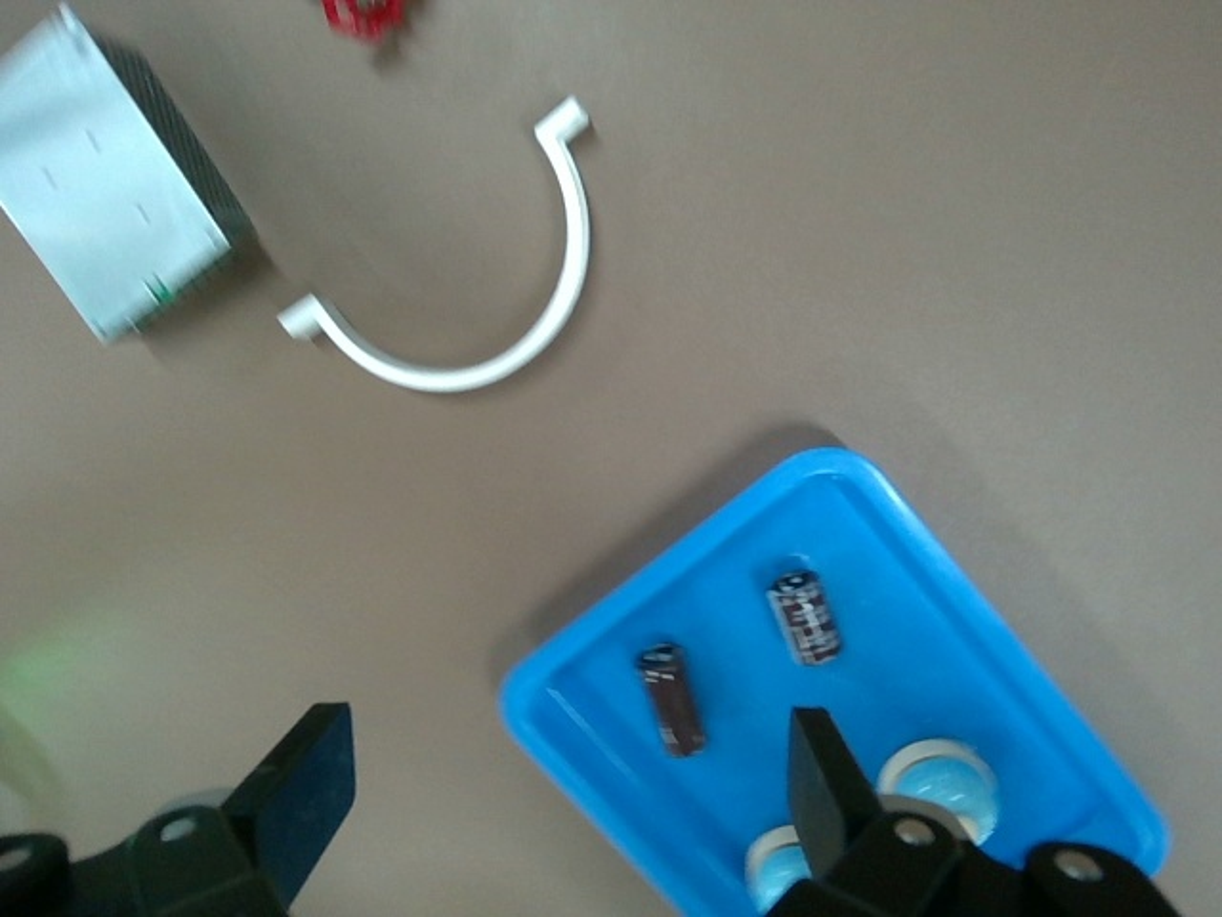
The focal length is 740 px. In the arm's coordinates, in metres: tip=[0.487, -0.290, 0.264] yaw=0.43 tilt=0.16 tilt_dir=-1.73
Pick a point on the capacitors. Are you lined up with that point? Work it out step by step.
Capacitors: at (671, 698)
Going straight down, the gripper lands at: (639, 472)
Gap right in the image ≈ 0.018 m
Gap up in the image ≈ -0.128 m
Image right, in the arm's axes = (cos(yaw), sin(yaw)) = (cos(0.43), sin(0.43)) = (0.909, 0.417)
Image up, in the arm's axes = (-sin(yaw), cos(yaw)) = (-0.417, 0.909)
Move = gap right × image right + gap up × image up = 0.018 × (0.909, 0.417) + (-0.128) × (-0.417, 0.909) = (0.070, -0.109) m
Goal = tip + move = (0.487, -0.290) + (0.070, -0.109) = (0.557, -0.399) m
Length of the move = √(0.070² + (-0.109)²) = 0.130 m
Lined up (within 0.02 m)? 0.130 ≥ 0.02, so no
